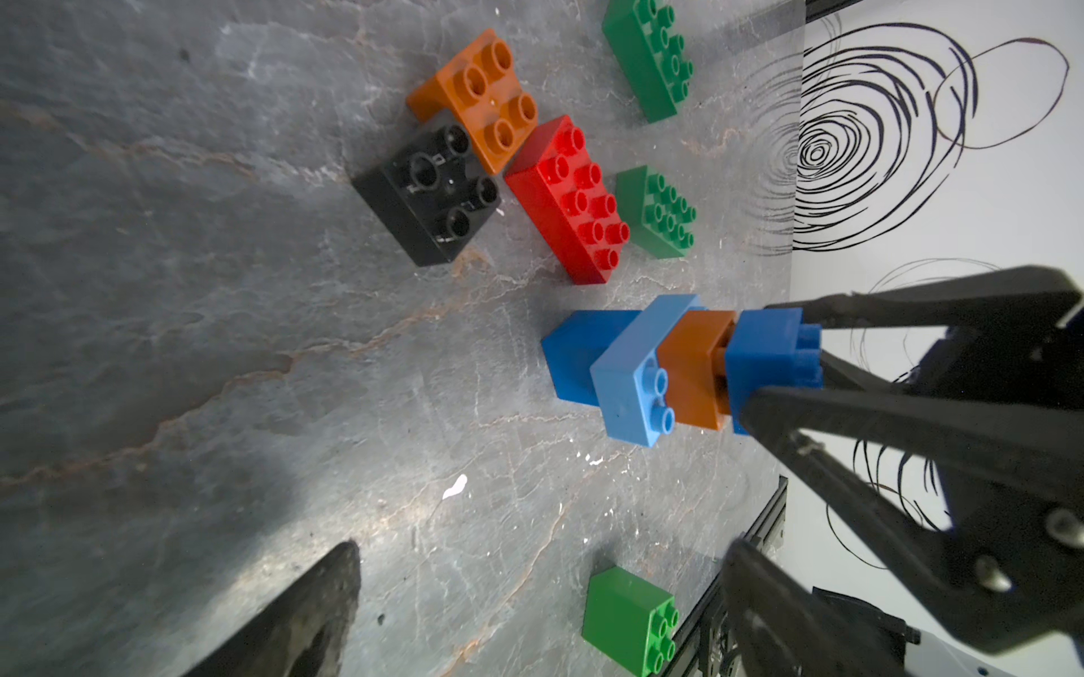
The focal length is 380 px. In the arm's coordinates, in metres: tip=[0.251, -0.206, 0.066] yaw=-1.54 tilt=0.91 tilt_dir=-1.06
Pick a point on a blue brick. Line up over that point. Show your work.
Blue brick: pixel (773, 351)
Where the gripper would land: (413, 484)
Offset right in the image: about 0.066 m
Offset up in the image: about 0.045 m
Image right, in the arm's axes = (cos(yaw), sin(yaw)) = (cos(-1.54), sin(-1.54)) = (0.031, -1.000)
Image up, in the arm's axes = (-sin(yaw), cos(yaw)) = (1.000, 0.031)
Move = offset right * image right + offset up * image up = 0.066 * (0.031, -1.000) + 0.045 * (1.000, 0.031) = (0.047, -0.065) m
New position = tip + move = (0.251, -0.206) + (0.047, -0.065) = (0.298, -0.271) m
Length of the move = sqrt(0.047^2 + (-0.065)^2) = 0.080 m
Lined up before moving (within 0.02 m)? 0.080 >= 0.02, so no
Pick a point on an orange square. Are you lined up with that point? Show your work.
Orange square: pixel (476, 88)
Where the gripper would land: (413, 484)
Offset right in the image: about 0.015 m
Offset up in the image: about 0.124 m
Image right, in the arm's axes = (cos(yaw), sin(yaw)) = (cos(-1.54), sin(-1.54)) = (0.031, -1.000)
Image up, in the arm's axes = (-sin(yaw), cos(yaw)) = (1.000, 0.031)
Move = offset right * image right + offset up * image up = 0.015 * (0.031, -1.000) + 0.124 * (1.000, 0.031) = (0.124, -0.011) m
New position = tip + move = (0.251, -0.206) + (0.124, -0.011) = (0.375, -0.217) m
Length of the move = sqrt(0.124^2 + (-0.011)^2) = 0.124 m
Lined up (within 0.02 m)? 0.124 >= 0.02, so no
